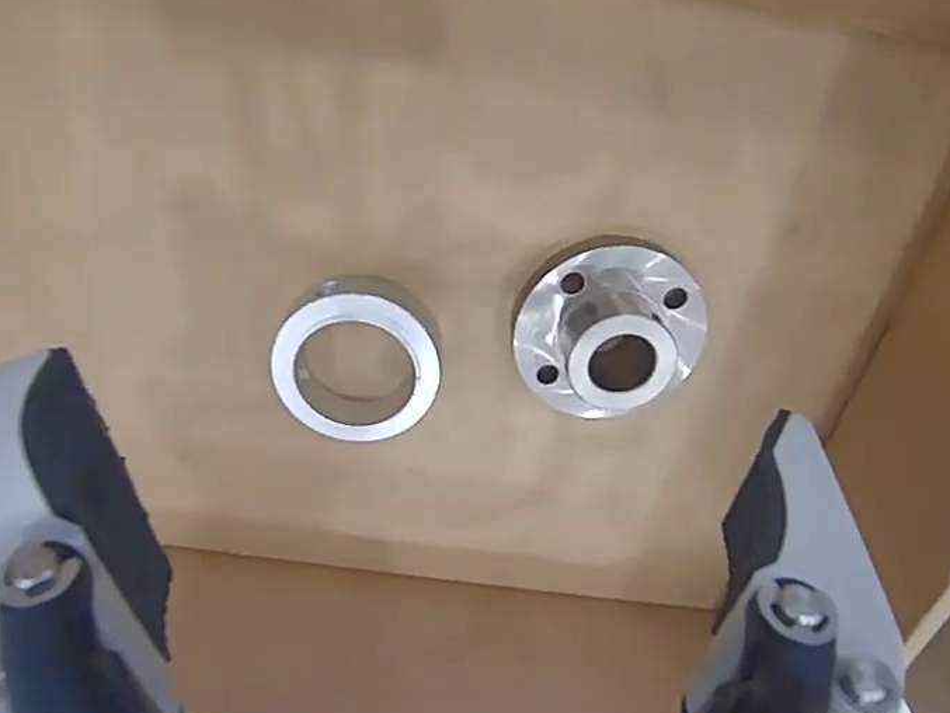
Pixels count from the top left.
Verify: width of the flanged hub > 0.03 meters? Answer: Yes
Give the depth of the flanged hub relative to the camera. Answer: 0.177 meters
